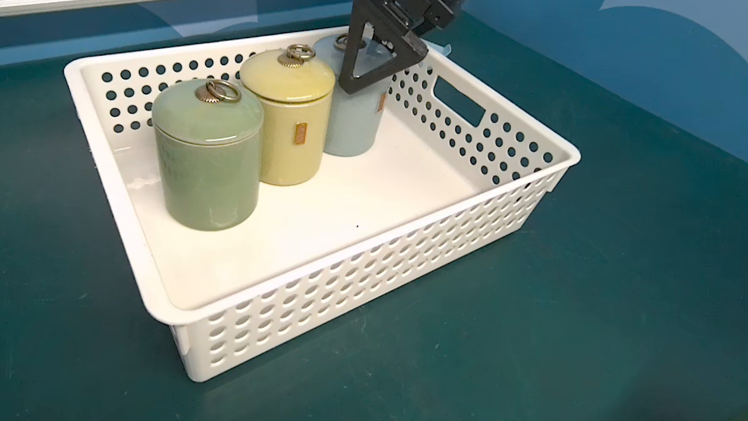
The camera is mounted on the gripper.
Measured end to end, the green canister at pixel (205,117) is approximately 10.3 centimeters.
The white perforated basket at pixel (447,184) and the green canister at pixel (205,117) are 24.0 centimeters apart.
From the lens, the white perforated basket at pixel (447,184) is about 40.6 centimeters away.
The true width of the green canister at pixel (205,117) is 7.1 centimeters.
